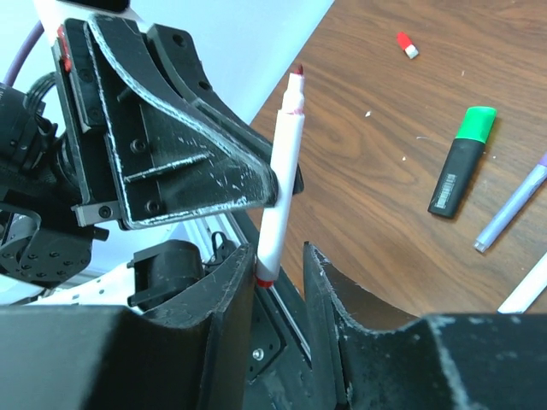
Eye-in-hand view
### Say how far the surface at (x=420, y=51) is from the surface at (x=370, y=258).
Measured in 3D, the distance from the surface at (x=420, y=51) to the surface at (x=370, y=258) is 249 mm.

### Tell me which of the surface at (x=248, y=146) and the surface at (x=306, y=125) is more distant from the lens.
In this photo, of the surface at (x=248, y=146) and the surface at (x=306, y=125), the more distant one is the surface at (x=306, y=125).

### the depth at the surface at (x=414, y=178)?
Looking through the camera, the surface at (x=414, y=178) is about 343 mm away.

### Give the 3D distance separating the surface at (x=28, y=394) and the surface at (x=248, y=146).
Going straight from the surface at (x=28, y=394) to the surface at (x=248, y=146) covers 112 mm.

### what is distance of the surface at (x=28, y=394) to the camera
From the viewpoint of this photo, the surface at (x=28, y=394) is 30 mm away.

### For my depth test, please say which of the surface at (x=296, y=236) and the surface at (x=370, y=258) is the farther object.
Comparing the surface at (x=370, y=258) and the surface at (x=296, y=236), the more distant object is the surface at (x=296, y=236).

### Distance of the surface at (x=420, y=51) from the lens?
The surface at (x=420, y=51) is at a depth of 389 mm.

### need distance the surface at (x=296, y=236) to the surface at (x=414, y=178)
The surface at (x=414, y=178) lies at a distance from the surface at (x=296, y=236) of about 163 mm.

